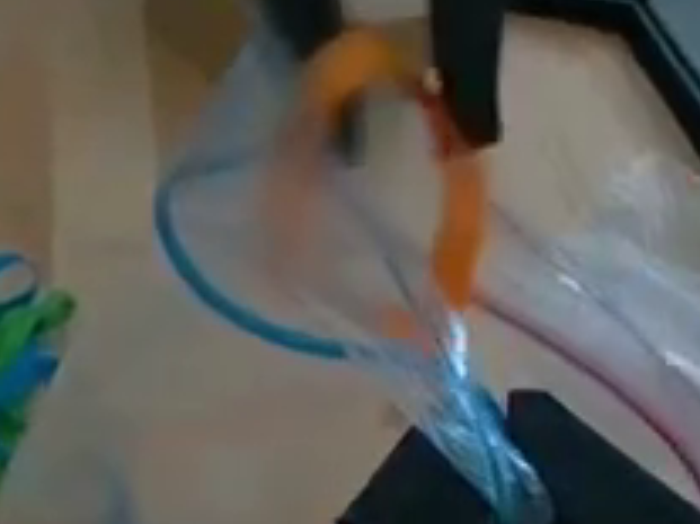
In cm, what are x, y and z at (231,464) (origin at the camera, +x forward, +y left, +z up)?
(36.2, 3.8, -6.6)

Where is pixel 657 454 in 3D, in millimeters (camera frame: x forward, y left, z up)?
(419, -118, -74)

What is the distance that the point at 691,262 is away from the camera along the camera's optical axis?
1.670 ft

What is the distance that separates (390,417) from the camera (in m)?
0.39

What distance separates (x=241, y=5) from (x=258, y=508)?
23.6cm

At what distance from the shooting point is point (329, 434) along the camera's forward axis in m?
0.38

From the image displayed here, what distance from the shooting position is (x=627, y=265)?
499mm

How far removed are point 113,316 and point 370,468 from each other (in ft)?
0.35

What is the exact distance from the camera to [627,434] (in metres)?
0.42

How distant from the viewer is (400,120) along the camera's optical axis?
0.461ft

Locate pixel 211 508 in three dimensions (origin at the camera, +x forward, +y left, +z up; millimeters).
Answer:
(348, 43, -77)

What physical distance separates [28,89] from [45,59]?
2.6 centimetres

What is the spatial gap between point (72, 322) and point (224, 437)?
69 millimetres

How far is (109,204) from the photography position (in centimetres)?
43.7

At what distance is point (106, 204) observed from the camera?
0.44m

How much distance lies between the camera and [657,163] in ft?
1.86
